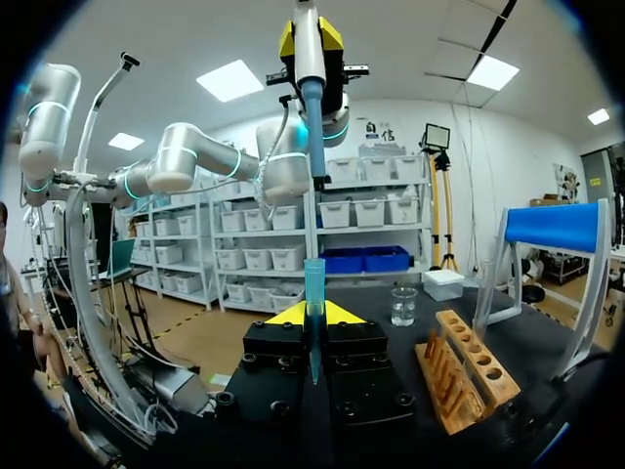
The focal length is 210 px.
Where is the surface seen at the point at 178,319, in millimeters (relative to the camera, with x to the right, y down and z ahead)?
(-1642, 1074, 1861)

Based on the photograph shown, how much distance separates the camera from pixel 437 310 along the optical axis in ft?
1.548

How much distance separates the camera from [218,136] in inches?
108.69

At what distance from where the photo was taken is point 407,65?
1537mm

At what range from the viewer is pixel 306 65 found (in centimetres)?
12.7

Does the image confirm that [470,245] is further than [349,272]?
Yes

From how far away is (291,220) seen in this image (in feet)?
6.692

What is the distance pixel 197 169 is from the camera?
2.137 m

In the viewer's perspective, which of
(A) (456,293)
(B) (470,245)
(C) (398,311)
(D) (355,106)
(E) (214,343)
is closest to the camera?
(C) (398,311)

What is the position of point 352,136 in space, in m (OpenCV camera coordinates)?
(0.439, -1.149, 2.376)

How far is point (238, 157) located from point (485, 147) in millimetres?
3147

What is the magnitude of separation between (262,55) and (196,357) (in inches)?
108.85

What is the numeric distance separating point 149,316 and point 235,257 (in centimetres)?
148.6

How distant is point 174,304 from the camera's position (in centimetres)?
228.1

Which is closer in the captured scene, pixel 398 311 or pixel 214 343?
pixel 398 311

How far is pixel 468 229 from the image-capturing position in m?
2.103

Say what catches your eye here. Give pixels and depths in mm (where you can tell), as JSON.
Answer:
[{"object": "rack", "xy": [467, 376]}, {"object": "pipette", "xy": [311, 78], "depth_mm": 130}, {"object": "glass beaker", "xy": [404, 305]}]

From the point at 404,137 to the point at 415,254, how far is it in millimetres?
1459
